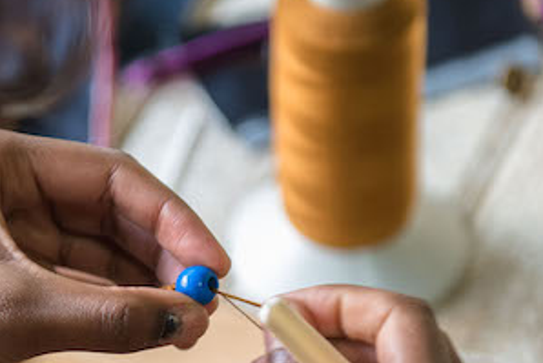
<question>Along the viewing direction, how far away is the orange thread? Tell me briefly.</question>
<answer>It's 31.0 in away.</answer>
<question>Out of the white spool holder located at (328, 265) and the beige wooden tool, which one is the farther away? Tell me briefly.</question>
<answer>the white spool holder</answer>
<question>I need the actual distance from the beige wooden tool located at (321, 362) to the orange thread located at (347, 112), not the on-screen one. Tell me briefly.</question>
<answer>Just about 5.0 in.</answer>
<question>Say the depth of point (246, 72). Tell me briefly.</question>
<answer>Around 35.7 in.</answer>
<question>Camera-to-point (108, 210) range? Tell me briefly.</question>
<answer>Its depth is about 30.9 in.</answer>
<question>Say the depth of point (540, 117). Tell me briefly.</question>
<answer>34.7 in.</answer>
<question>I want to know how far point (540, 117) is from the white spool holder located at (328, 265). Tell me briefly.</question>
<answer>Approximately 4.6 in.</answer>
